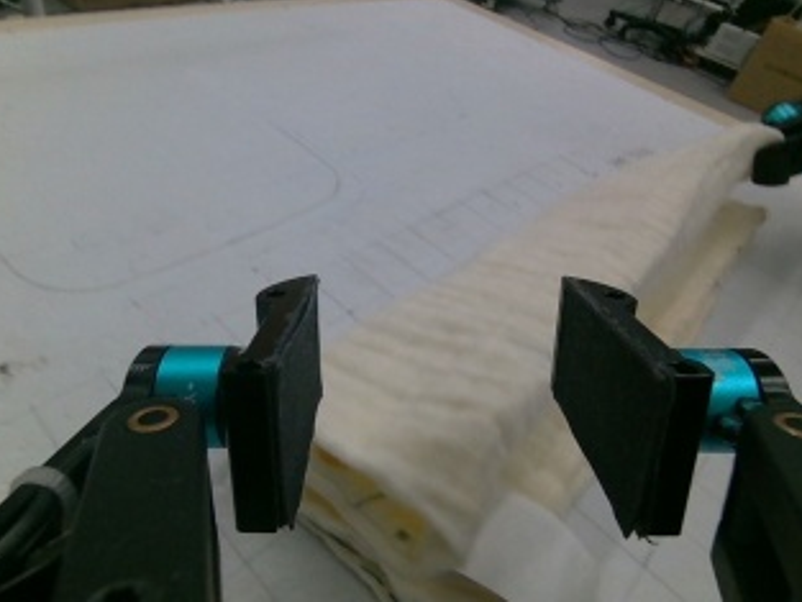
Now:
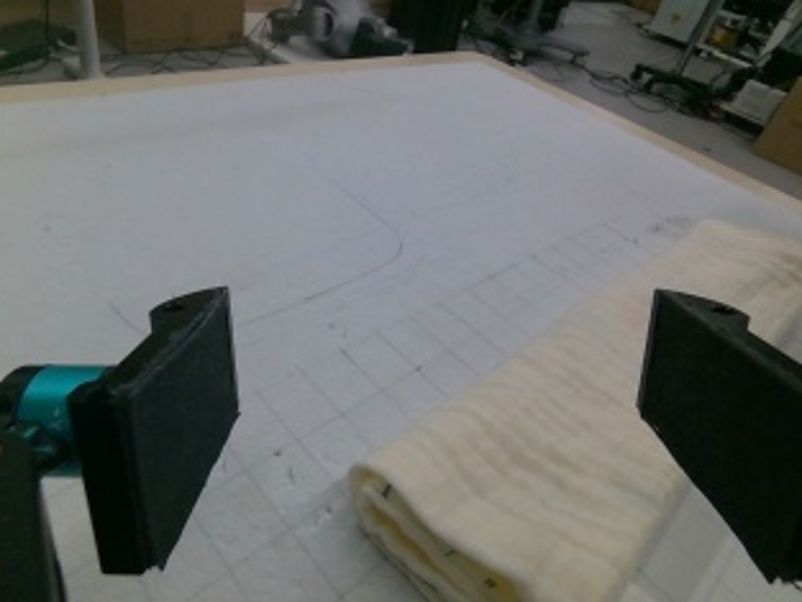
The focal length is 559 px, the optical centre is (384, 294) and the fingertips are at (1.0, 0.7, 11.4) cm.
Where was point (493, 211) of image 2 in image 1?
[443, 147]
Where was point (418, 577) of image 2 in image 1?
[329, 534]
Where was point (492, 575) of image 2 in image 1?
[407, 523]
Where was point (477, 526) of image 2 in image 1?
[392, 471]
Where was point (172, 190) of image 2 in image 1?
[83, 132]
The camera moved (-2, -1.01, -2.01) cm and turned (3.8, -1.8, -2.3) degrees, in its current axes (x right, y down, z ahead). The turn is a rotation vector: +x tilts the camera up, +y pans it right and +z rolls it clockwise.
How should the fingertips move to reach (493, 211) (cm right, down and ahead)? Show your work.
Same point in image 1: (443, 147)
Lens distortion: small
Corrected for the turn = (443, 147) rotated by (-3.8, 1.8, 2.3) degrees = (465, 188)
Parallax in x = 465 - 493 = -28 px
Pixels from centre = 465 - 384 = 81 px
Depth = (focal length * move right - pixels from centre * move ahead) / parallax = (559 * (-2) - 81 * (-2.01)) / (-28) = (-1118 - (-162.81)) / (-28) = -955.19 / (-28) = 34.1 cm
Right of the camera = (x - centre x) * depth / focal length = (493 - 384) * 34.1 / 559 = 6.6 cm
Down from the camera = (y - centre y) * depth / focal length = (211 - 294) * 34.1 / 559 = -5.1 cm
From the fingertips = (right, down, depth) - fingertips = (6.6, -5.1, 34.1) - (1.0, 0.7, 11.4) = (5.6, -5.8, 22.7) cm
Between the fingers? no
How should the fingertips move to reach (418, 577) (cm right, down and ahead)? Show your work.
Same point in image 1: (329, 534)
Lens distortion: small
Corrected for the turn = (329, 534) rotated by (-3.8, 1.8, 2.3) degrees = (335, 576)
Parallax in x = 335 - 418 = -83 px
Pixels from centre = 335 - 384 = -49 px
Depth = (focal length * move right - pixels from centre * move ahead) / parallax = (559 * (-2) - (-49) * (-2.01)) / (-83) = (-1118 - 98.49) / (-83) = -1216.49 / (-83) = 14.7 cm
Right of the camera = (x - centre x) * depth / focal length = (418 - 384) * 14.7 / 559 = 0.9 cm
Down from the camera = (y - centre y) * depth / focal length = (577 - 294) * 14.7 / 559 = 7.4 cm
From the fingertips = (right, down, depth) - fingertips = (0.9, 7.4, 14.7) - (1.0, 0.7, 11.4) = (-0.1, 6.7, 3.3) cm
Between the fingers? no
